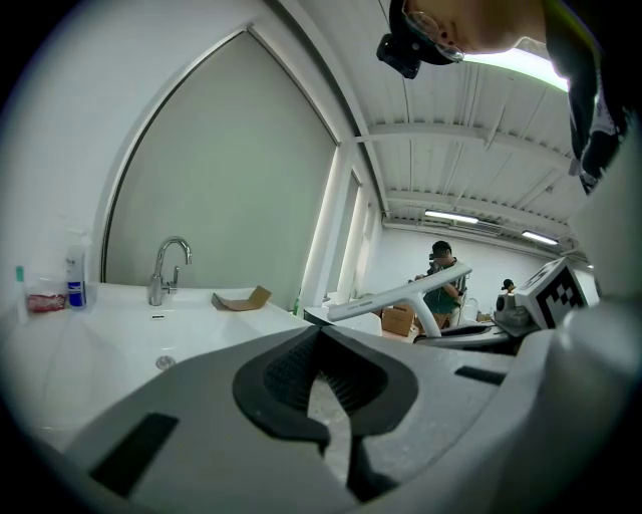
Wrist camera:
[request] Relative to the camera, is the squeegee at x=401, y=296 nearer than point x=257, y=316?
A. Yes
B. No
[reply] A. Yes
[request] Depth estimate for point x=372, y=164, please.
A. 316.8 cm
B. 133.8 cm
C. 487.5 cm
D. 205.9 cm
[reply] D. 205.9 cm
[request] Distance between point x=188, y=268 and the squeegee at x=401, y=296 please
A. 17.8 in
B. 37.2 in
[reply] B. 37.2 in
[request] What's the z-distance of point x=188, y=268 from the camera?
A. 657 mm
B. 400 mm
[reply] A. 657 mm
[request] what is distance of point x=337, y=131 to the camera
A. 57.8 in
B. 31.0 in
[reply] A. 57.8 in
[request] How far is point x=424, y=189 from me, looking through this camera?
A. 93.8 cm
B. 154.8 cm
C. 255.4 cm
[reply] C. 255.4 cm
